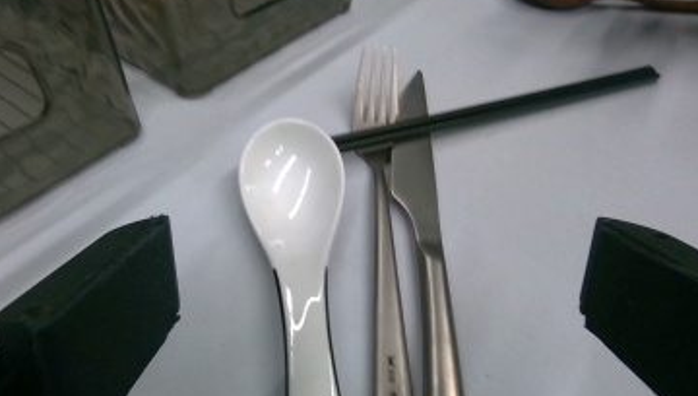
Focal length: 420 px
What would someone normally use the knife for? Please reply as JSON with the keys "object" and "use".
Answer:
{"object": "knife", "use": "cutting food"}
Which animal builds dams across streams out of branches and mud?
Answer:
The beaver
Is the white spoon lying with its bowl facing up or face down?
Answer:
The white spoon is lying with its bowl facing up.
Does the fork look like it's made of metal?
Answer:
Yes, the fork looks like it is made of metal.
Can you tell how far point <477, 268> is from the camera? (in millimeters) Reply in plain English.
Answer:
The z-distance from the camera to point <477, 268> is 167 mm.
